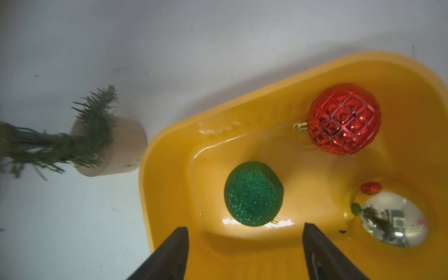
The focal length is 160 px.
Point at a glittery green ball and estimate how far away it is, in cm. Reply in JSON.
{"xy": [253, 194], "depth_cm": 14.2}
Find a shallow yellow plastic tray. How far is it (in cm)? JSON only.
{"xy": [167, 184], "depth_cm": 17.3}
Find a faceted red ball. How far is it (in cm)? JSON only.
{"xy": [344, 118], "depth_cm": 12.5}
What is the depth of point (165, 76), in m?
0.225
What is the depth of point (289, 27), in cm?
18.6
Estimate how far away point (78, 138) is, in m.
0.161
